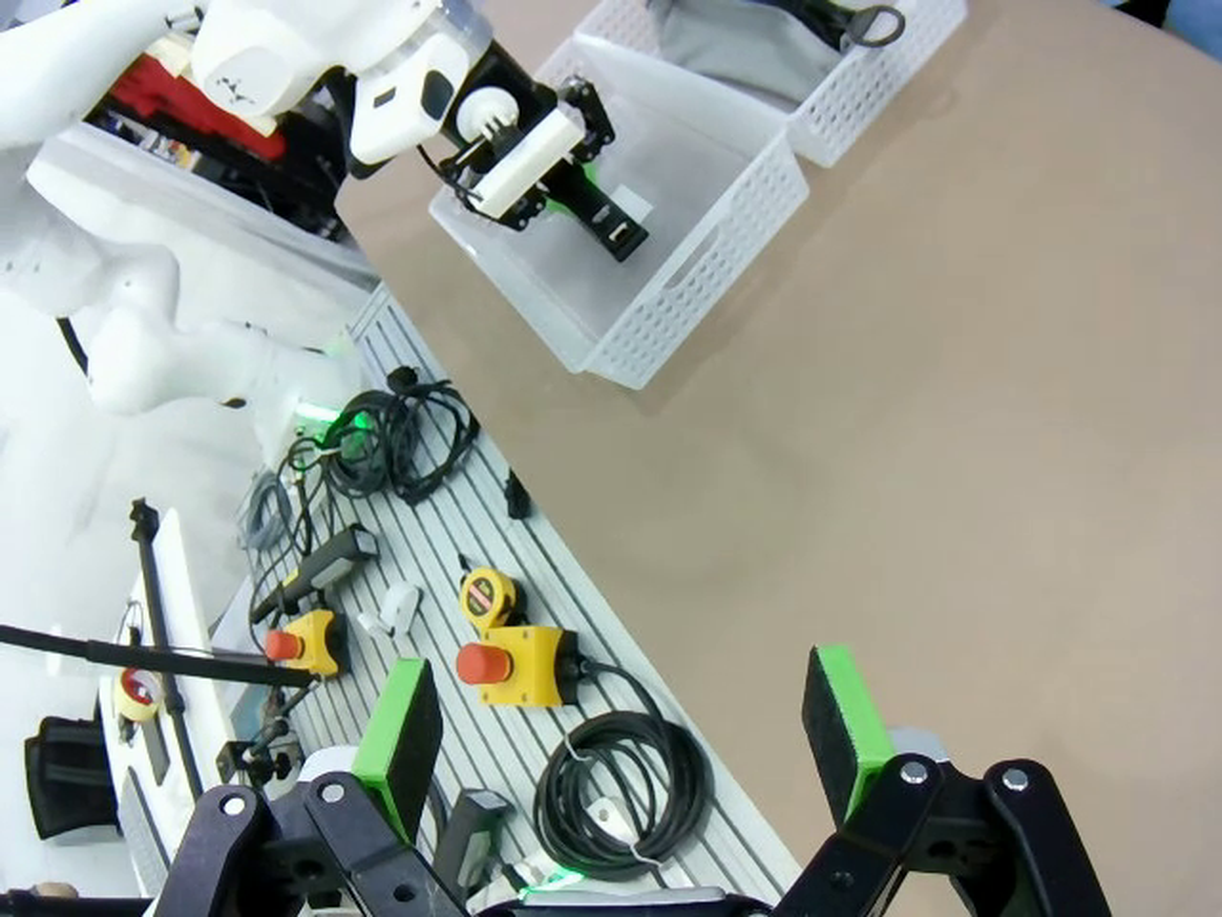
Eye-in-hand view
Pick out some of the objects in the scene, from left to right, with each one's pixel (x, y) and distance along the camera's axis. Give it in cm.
coiled black cable: [371, 447]; 88.4 cm
yellow tape measure: [489, 597]; 66.9 cm
coiled black cable: [659, 768]; 54.9 cm
white plastic basket: [718, 176]; 50.6 cm
gray cloth: [749, 44]; 48.0 cm
white plastic basket: [835, 115]; 40.8 cm

